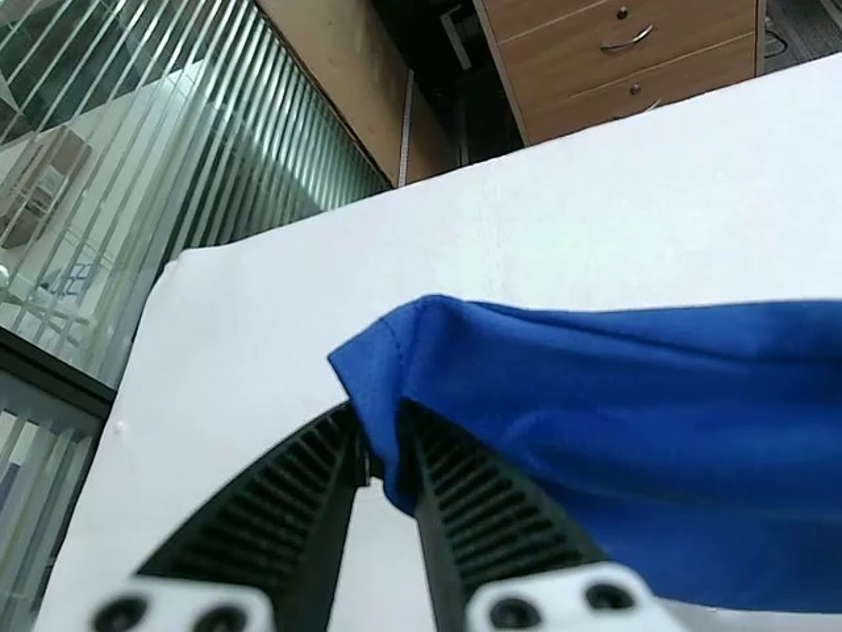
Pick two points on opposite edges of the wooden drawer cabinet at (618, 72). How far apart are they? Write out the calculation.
Real span ≈ 50.8 cm
Opposite edges: (503, 72), (761, 72)
Span in pixels = 761 − 503 = 258 px
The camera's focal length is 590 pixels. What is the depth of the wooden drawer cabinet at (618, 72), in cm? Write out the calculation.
Distance from the camera = focal length × real span / span in pixels = 590 × 50.8 / 258 = 116.2 cm
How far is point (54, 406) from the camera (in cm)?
57.4
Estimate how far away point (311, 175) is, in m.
1.20
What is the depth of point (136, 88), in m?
0.82
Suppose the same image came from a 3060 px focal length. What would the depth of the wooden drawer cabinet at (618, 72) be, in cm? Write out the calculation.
Distance from the camera = focal length × real span / span in pixels = 3060 × 50.8 / 258 = 602.5 cm
